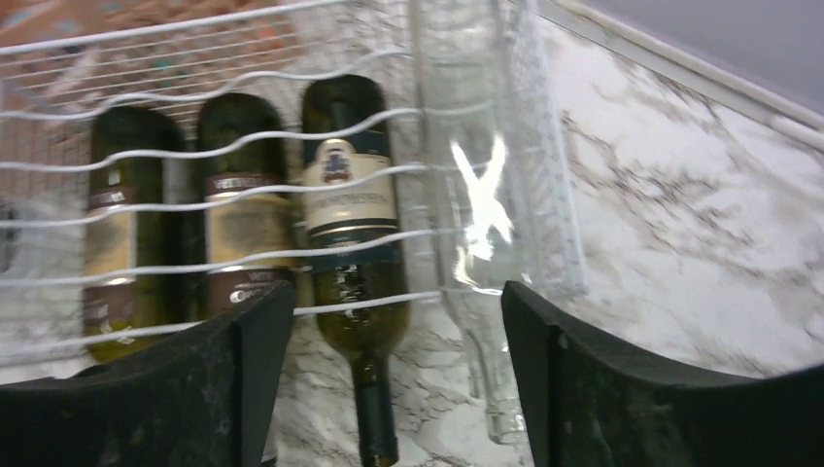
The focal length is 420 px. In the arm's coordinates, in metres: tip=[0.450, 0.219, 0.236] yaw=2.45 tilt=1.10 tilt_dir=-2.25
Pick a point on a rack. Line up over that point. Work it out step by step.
Rack: at (92, 72)
Spot straight below the gripper: (419, 315)
Error right in the image ~ -0.228 m
Error up in the image ~ 0.167 m
Image right, in the arm's axes = (cos(yaw), sin(yaw)) = (cos(2.45), sin(2.45)) = (-0.770, 0.638)
Image up, in the arm's axes = (-sin(yaw), cos(yaw)) = (-0.638, -0.770)
Move = error right * image right + error up * image up = -0.228 * (-0.770, 0.638) + 0.167 * (-0.638, -0.770) = (0.069, -0.274) m
New position = tip + move = (0.450, 0.219) + (0.069, -0.274) = (0.519, -0.055) m
Length of the move = sqrt(0.069**2 + (-0.274)**2) = 0.283 m
Already lined up (within 0.02 m)? 0.283 >= 0.02, so no
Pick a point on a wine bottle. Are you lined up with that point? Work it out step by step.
Wine bottle: at (247, 226)
Spot straight below the gripper: (419, 315)
Error right in the image ~ -0.124 m
Error up in the image ~ 0.062 m
Image right, in the arm's axes = (cos(yaw), sin(yaw)) = (cos(2.45), sin(2.45)) = (-0.770, 0.638)
Image up, in the arm's axes = (-sin(yaw), cos(yaw)) = (-0.638, -0.770)
Move = error right * image right + error up * image up = -0.124 * (-0.770, 0.638) + 0.062 * (-0.638, -0.770) = (0.056, -0.127) m
New position = tip + move = (0.450, 0.219) + (0.056, -0.127) = (0.506, 0.092) m
Length of the move = sqrt(0.056**2 + (-0.127)**2) = 0.139 m
Lined up (within 0.02 m)? 0.139 >= 0.02, so no
